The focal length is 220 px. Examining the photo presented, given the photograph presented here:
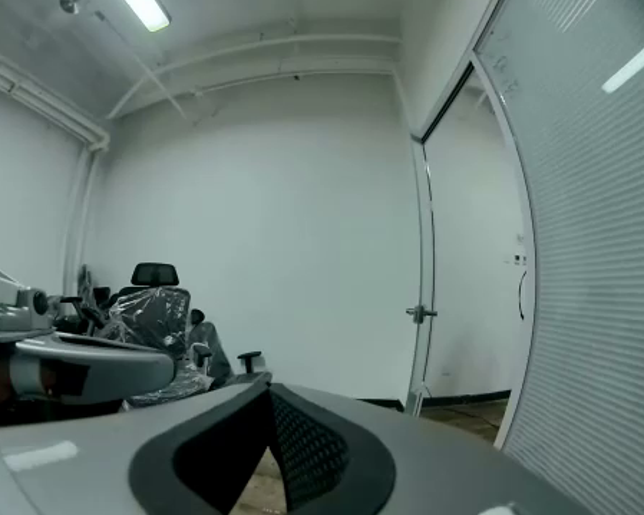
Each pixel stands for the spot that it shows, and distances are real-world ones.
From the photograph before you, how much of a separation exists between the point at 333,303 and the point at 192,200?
1609 mm

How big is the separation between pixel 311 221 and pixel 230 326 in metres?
1.129

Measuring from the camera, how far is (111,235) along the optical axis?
1708mm

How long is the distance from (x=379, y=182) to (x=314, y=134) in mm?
744

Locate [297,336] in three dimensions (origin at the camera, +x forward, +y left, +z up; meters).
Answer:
(1.665, 0.183, -0.636)

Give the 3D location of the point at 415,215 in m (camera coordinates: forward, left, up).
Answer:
(1.820, -0.784, 0.352)

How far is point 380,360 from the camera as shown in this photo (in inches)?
64.79

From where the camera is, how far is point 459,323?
5.013 ft

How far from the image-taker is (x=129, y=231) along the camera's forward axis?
173.0 cm

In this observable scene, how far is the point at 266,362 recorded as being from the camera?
162.0cm

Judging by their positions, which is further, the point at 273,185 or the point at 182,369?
the point at 273,185

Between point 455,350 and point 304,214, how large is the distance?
1.643 m

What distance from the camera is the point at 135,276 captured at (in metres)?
1.069

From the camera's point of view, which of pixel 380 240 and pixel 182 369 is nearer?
pixel 182 369

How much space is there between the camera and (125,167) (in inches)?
72.82

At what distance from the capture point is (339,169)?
1.882 metres

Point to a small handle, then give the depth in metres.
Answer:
[425, 313], 0.838 metres
